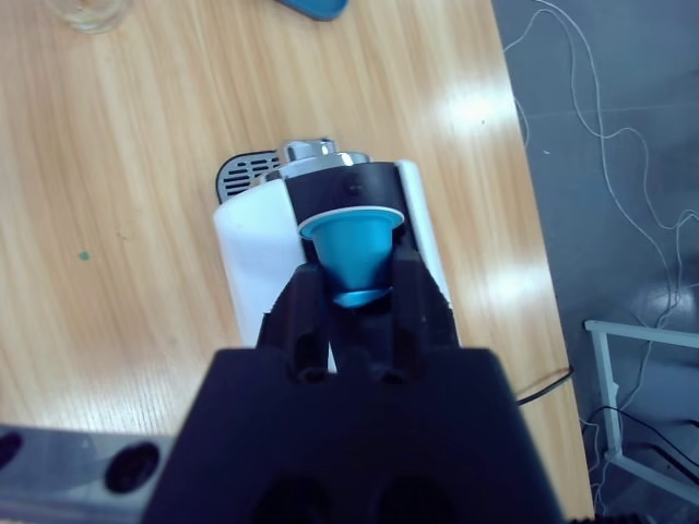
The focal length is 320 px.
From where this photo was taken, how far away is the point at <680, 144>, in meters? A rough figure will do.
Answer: 1.9 m
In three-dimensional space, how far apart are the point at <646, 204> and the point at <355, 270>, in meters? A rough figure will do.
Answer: 2.4 m
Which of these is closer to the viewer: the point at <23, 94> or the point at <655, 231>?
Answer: The point at <23, 94>
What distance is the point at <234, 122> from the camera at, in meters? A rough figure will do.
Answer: 0.3 m
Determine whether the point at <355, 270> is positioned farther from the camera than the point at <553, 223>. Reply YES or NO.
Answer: NO
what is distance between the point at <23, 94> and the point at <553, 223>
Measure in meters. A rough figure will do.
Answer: 1.8 m
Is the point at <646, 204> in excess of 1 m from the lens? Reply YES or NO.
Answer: YES
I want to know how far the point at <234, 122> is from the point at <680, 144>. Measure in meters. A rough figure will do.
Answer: 2.7 m
